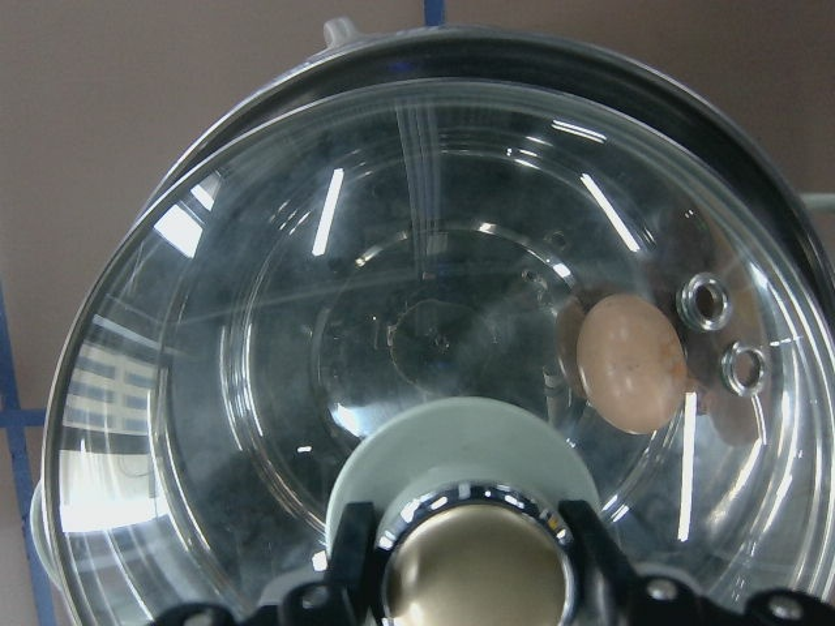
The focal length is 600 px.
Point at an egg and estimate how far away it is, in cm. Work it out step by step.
Location: (630, 355)
Edges: (615, 295), (647, 432)
Apparent size = √((647 − 615)² + (432 − 295)²) = 141 px
Actual size ≈ 5.7 cm
Distance from the camera = focal length × actual size / apparent size = 600 × 5.7 / 141 = 24.3 cm
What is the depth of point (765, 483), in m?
0.200
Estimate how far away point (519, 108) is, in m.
0.182
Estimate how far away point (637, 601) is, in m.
0.107
